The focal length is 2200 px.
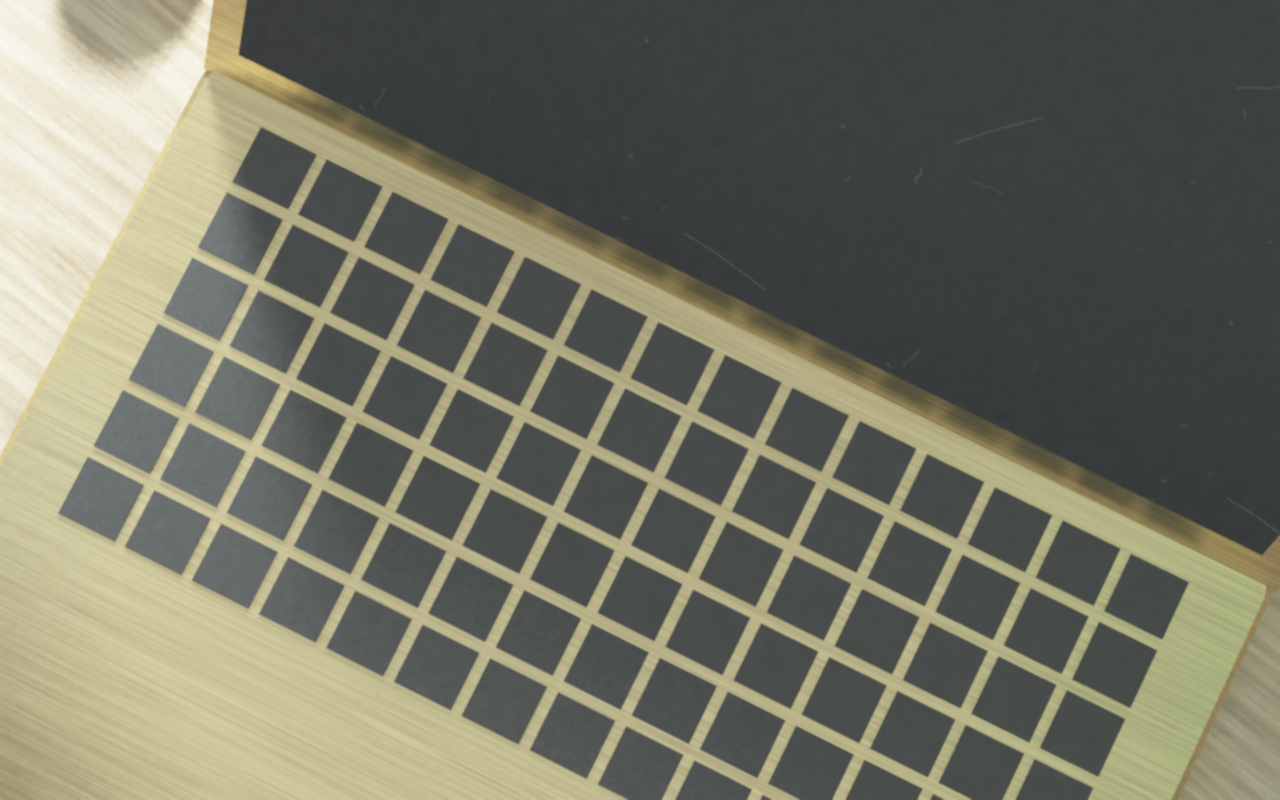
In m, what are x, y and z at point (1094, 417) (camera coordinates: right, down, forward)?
(0.111, 0.004, 0.536)

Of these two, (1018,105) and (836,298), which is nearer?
(1018,105)

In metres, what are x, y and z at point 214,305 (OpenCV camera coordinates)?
(-0.108, -0.024, 0.561)

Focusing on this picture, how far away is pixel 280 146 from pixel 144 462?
0.088 meters

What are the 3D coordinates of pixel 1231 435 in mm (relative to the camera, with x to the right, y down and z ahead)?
(141, 8, 523)

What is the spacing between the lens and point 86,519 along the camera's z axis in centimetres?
55.5

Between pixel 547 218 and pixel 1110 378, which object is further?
pixel 547 218

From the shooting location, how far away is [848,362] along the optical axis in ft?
1.823

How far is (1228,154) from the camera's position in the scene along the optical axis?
46.8 centimetres

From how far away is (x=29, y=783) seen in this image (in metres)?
0.548

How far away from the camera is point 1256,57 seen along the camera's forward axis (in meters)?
0.449

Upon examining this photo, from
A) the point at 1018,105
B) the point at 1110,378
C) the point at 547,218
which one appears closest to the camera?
the point at 1018,105

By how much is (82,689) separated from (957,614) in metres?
0.220

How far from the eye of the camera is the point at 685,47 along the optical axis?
0.504 m

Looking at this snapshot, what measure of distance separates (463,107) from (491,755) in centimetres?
16.1

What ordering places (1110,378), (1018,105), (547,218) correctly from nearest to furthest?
(1018,105) < (1110,378) < (547,218)

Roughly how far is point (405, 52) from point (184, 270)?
8.3 centimetres

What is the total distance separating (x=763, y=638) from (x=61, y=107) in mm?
230

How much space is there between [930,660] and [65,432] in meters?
0.226

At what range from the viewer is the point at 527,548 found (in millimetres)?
554

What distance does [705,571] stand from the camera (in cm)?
55.4

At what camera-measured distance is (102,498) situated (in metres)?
0.555
